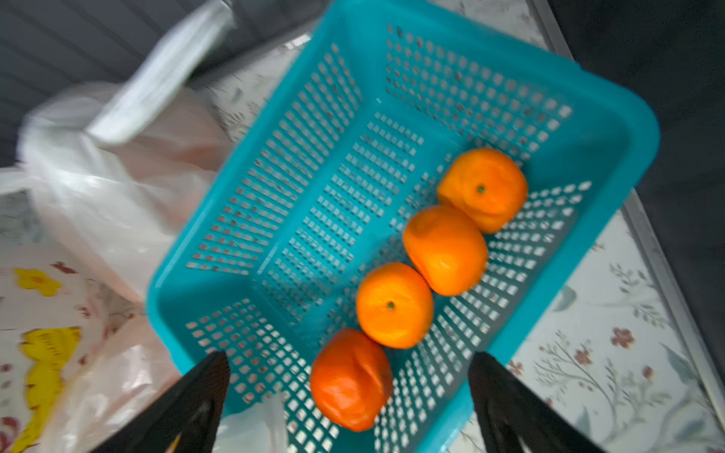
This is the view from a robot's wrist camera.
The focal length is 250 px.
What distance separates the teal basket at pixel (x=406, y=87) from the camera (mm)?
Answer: about 269 mm
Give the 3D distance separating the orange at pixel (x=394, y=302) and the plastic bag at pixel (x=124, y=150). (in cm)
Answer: about 27.4 cm
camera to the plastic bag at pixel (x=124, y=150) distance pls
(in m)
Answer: about 0.229 m
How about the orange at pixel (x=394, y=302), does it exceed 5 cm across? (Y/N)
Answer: Y
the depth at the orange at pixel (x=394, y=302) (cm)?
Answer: about 22.8 cm
